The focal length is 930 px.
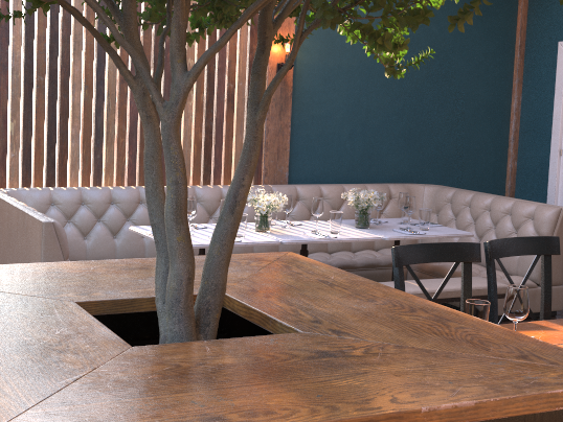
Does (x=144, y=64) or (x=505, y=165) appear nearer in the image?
(x=144, y=64)

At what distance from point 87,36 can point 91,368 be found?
5.25 m

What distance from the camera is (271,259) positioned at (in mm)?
3757

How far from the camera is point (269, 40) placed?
2.81 metres

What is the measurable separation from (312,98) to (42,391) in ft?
20.9

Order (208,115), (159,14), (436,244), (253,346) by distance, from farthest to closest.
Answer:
(208,115) > (436,244) > (159,14) > (253,346)

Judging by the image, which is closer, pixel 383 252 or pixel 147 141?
pixel 147 141

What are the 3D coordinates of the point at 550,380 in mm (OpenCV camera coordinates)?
(653, 414, 2369)

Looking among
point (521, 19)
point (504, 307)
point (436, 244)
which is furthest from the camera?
point (521, 19)

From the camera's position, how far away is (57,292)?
2.96 meters

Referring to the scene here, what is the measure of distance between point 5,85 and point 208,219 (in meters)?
1.94

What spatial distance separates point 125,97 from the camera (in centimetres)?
728

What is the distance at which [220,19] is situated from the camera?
319 centimetres

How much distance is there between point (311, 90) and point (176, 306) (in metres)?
5.70

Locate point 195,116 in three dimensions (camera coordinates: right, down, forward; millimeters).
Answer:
(-713, -783, 7603)

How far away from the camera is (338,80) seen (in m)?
8.30

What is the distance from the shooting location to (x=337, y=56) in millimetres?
8256

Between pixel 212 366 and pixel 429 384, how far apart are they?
1.70ft

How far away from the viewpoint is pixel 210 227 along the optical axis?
262 inches

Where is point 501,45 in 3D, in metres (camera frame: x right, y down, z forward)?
(2.11, -1.61, 9.15)

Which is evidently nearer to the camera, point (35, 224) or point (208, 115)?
point (35, 224)

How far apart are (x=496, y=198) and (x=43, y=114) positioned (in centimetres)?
375

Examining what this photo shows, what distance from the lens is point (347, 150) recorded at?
8446 millimetres
